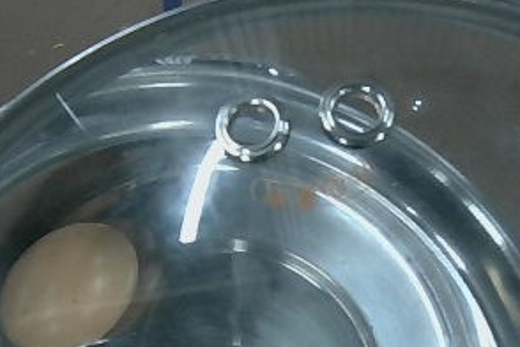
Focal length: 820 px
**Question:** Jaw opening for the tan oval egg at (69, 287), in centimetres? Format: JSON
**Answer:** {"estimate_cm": 4.3}

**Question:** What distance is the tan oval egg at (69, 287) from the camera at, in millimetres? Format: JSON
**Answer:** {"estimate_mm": 241}

